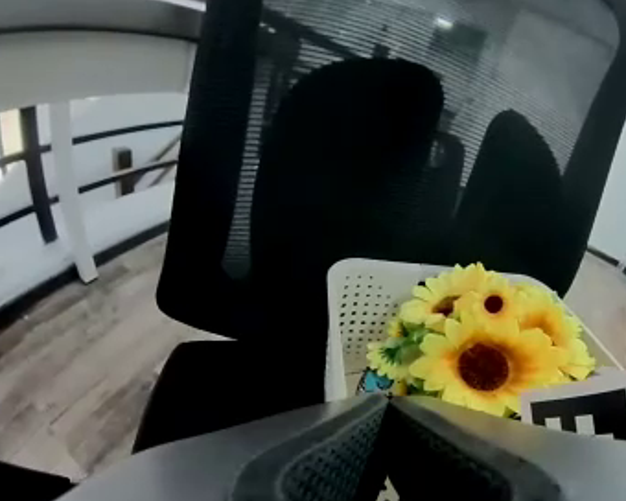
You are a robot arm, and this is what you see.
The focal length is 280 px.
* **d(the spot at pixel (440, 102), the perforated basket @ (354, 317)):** 208 mm
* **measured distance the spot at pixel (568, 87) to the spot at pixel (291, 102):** 281 mm
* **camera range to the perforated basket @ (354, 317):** 256 mm
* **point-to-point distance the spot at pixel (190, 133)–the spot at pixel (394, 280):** 205 mm
